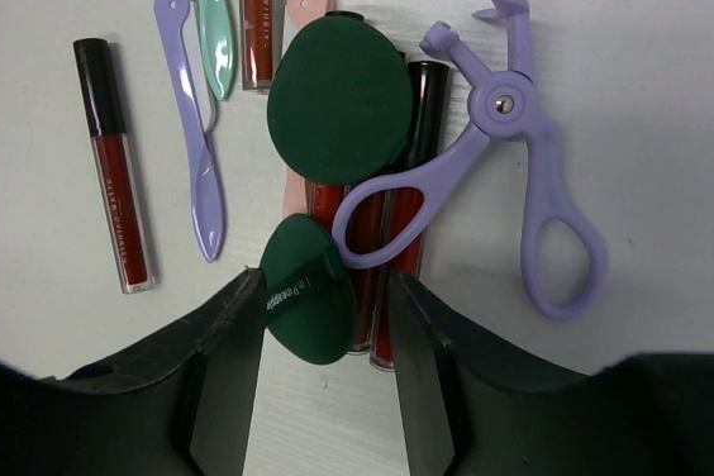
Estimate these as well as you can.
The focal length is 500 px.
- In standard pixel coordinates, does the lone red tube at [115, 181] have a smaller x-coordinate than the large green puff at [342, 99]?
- yes
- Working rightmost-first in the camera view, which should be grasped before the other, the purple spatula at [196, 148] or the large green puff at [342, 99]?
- the large green puff
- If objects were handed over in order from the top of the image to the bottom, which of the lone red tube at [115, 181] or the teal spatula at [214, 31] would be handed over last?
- the lone red tube
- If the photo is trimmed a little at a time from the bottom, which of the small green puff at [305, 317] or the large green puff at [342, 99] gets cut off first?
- the small green puff
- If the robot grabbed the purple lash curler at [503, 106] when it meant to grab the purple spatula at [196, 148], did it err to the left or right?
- right
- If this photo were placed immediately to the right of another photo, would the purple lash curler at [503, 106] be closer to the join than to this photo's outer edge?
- no
